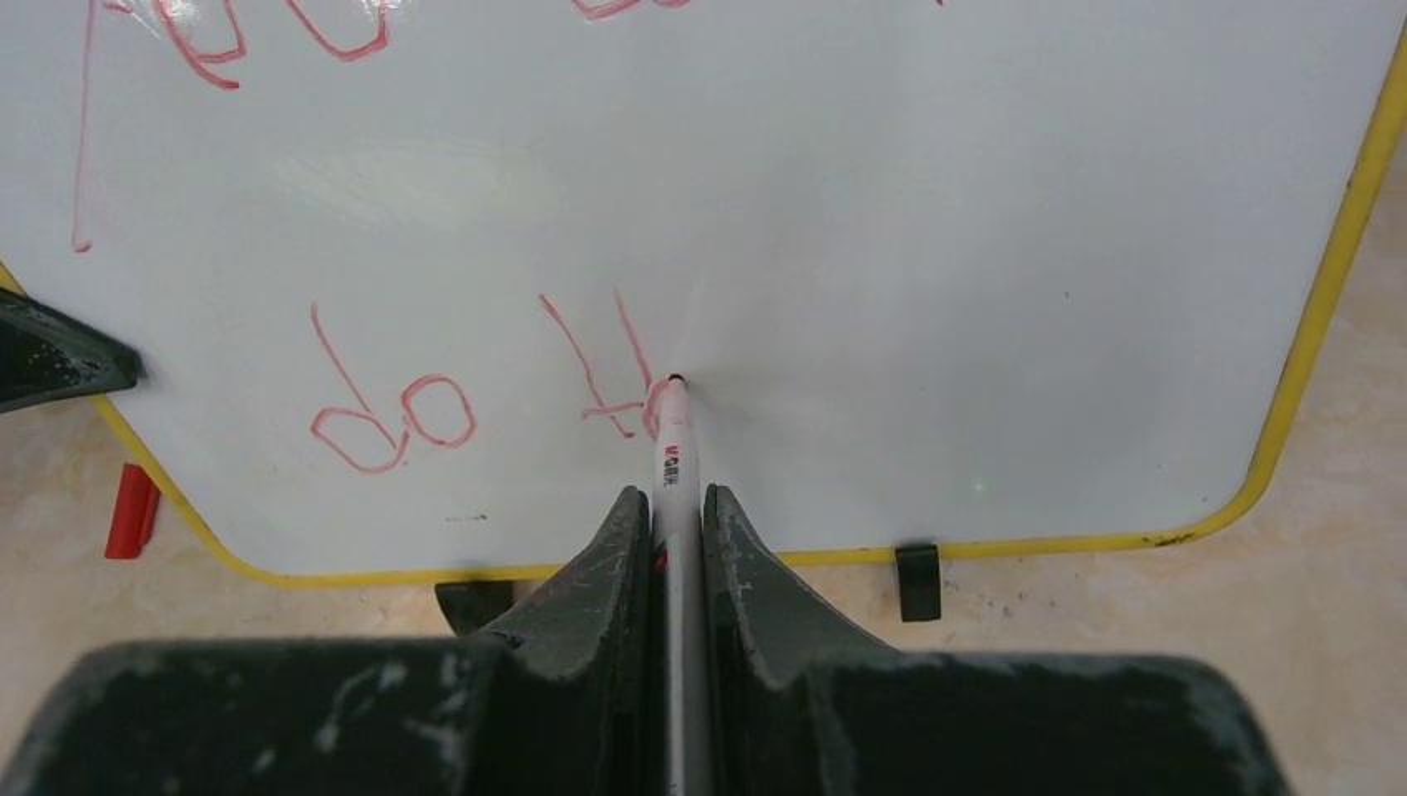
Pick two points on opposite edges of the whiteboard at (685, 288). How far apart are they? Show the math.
Physical size ~ 34.4 cm
Endpoints: (27, 288), (1309, 288)
Size in the image = 1309 - 27 = 1282 px
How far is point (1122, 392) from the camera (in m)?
0.192
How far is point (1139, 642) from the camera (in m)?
0.240
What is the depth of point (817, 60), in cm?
15.0
